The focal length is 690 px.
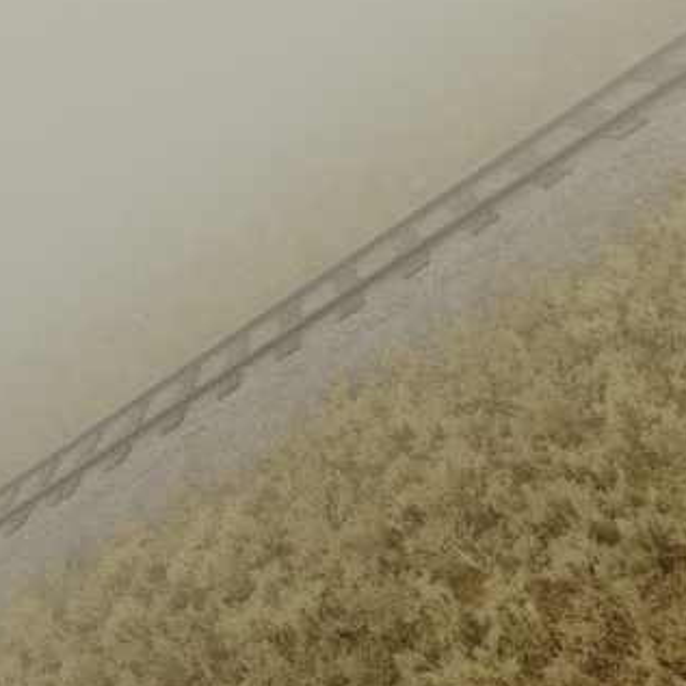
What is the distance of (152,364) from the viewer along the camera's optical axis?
1683 centimetres

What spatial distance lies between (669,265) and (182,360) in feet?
35.4

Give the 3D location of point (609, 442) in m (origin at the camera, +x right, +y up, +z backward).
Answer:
(2.25, -0.81, -6.28)

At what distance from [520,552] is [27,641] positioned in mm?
6906

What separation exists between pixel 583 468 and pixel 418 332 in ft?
11.8

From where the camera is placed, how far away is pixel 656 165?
922cm

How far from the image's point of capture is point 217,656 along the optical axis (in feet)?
25.3

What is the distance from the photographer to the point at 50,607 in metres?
10.2

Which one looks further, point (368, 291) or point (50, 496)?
point (50, 496)

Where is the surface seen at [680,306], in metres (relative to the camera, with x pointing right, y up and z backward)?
(3.17, 0.39, -6.85)

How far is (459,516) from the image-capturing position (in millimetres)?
6859

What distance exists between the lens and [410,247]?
11085 mm

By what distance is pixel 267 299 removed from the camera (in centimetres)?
1507

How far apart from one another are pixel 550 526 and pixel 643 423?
120 centimetres

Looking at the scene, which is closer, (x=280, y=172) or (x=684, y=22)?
(x=684, y=22)

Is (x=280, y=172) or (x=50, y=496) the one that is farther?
(x=280, y=172)

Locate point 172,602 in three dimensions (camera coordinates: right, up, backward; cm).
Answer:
(-211, -309, -868)

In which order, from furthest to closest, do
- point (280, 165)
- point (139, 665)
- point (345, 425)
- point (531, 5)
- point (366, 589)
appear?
point (280, 165) → point (531, 5) → point (345, 425) → point (139, 665) → point (366, 589)

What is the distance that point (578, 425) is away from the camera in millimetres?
6901

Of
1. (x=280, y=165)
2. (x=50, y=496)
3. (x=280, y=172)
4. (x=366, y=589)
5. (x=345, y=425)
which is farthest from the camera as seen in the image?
(x=280, y=165)

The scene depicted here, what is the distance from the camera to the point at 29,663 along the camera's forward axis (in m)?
9.97
